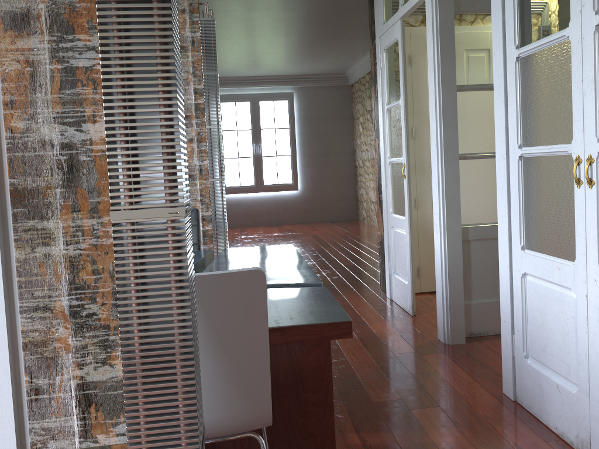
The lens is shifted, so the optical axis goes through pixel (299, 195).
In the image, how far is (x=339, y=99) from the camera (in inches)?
419

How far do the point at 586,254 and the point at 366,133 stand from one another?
26.0ft

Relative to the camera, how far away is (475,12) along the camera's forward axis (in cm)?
325

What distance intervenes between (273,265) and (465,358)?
1289mm

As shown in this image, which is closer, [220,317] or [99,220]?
[99,220]

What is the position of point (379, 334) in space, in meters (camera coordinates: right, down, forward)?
(0.54, 0.94, 3.49)

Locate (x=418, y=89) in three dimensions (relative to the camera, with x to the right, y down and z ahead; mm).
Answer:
(1012, -905, 4404)

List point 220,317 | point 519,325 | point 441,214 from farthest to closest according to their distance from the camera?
point 441,214 > point 519,325 > point 220,317

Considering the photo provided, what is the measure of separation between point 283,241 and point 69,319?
7.39 m

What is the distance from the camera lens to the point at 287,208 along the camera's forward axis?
34.8 ft

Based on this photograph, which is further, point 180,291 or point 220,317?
point 220,317

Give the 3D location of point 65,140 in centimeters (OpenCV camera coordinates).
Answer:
(-37, -9, 81)

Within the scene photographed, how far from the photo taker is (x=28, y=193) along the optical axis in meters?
0.80

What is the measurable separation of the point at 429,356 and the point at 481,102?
5.28 ft

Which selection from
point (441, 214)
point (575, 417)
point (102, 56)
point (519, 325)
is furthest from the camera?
point (441, 214)

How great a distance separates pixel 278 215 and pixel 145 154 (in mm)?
9759

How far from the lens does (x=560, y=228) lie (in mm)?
2044

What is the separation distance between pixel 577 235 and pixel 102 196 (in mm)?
1746

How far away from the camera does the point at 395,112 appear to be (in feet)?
13.2

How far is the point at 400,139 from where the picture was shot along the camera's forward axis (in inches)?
154

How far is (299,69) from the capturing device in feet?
32.3

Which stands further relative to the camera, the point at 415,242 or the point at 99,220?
the point at 415,242

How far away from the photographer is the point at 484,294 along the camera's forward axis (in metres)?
3.35
